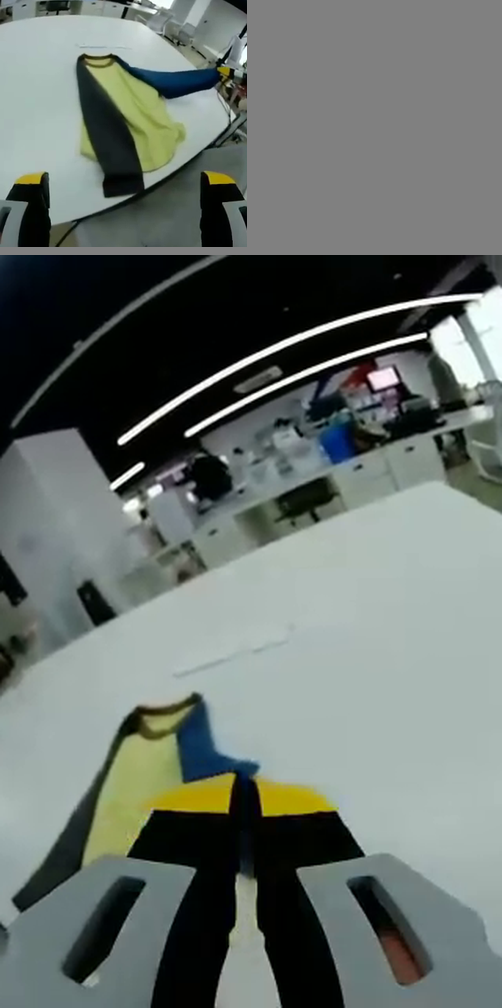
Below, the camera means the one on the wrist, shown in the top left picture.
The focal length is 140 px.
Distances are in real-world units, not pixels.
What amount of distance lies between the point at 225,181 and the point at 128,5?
2957 millimetres

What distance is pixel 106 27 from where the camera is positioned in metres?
0.749

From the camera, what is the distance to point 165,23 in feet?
6.557

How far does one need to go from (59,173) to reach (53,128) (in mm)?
103

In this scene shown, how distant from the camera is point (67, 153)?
0.878 ft

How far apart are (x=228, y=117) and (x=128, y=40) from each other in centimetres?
71.3

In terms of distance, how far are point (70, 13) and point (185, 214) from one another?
3.477 meters

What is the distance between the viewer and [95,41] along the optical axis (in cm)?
57.8

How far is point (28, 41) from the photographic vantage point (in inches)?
17.42

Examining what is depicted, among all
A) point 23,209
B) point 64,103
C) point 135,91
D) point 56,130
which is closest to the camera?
point 23,209

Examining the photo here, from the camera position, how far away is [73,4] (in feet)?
6.164

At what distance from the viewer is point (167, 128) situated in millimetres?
364

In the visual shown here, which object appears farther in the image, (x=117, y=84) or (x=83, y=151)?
(x=117, y=84)

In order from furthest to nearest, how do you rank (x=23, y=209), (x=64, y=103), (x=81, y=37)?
(x=81, y=37), (x=64, y=103), (x=23, y=209)

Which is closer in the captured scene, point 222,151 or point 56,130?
point 56,130

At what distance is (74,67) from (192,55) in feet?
14.338

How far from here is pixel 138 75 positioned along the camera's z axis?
0.461 meters

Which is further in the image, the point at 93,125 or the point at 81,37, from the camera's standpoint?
the point at 81,37

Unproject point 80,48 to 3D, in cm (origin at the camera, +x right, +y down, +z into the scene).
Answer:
(-18.5, -31.6, 50.2)

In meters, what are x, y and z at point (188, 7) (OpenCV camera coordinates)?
(1.946, -3.385, 2.620)

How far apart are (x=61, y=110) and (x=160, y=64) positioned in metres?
0.520

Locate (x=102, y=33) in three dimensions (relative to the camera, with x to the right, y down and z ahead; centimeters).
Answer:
(-12.0, -50.0, 65.1)

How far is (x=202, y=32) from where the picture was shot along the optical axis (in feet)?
11.570
